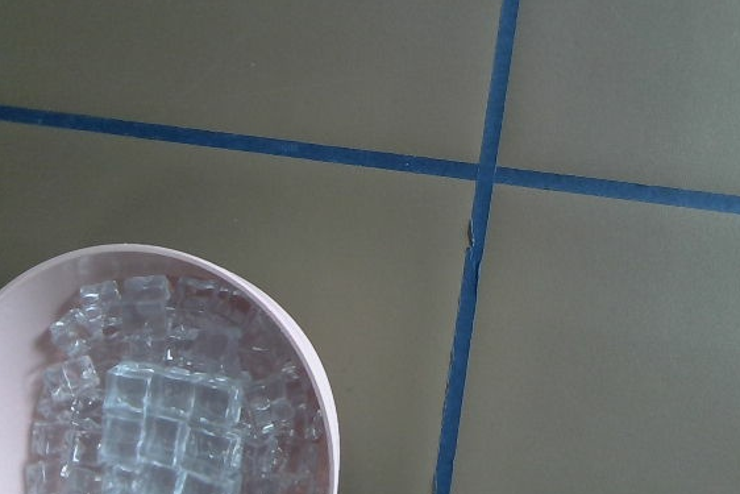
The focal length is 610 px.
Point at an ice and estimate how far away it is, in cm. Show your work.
Position in the image: (44, 472)
Edges: (25, 480), (59, 480)
Span in pixels = 59 - 25 = 34 px
True span ~ 2.0 cm
Distance = focal length * true span / span in pixels = 610 * 2.0 / 34 = 35.9 cm
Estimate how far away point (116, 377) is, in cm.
31.9
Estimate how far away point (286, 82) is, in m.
0.378
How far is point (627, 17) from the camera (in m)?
0.357
